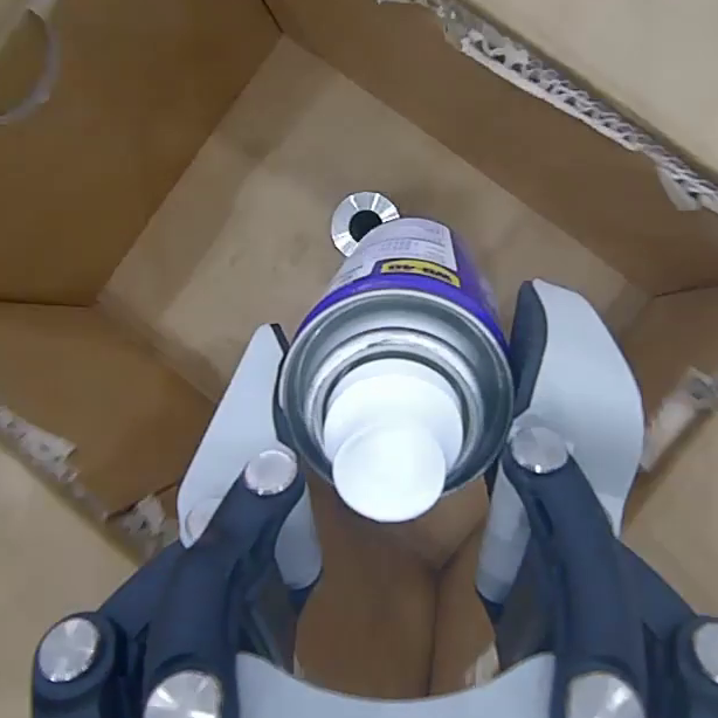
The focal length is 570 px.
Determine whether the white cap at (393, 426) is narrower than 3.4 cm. yep
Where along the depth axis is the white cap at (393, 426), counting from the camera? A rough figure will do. I'd estimate 9 cm.
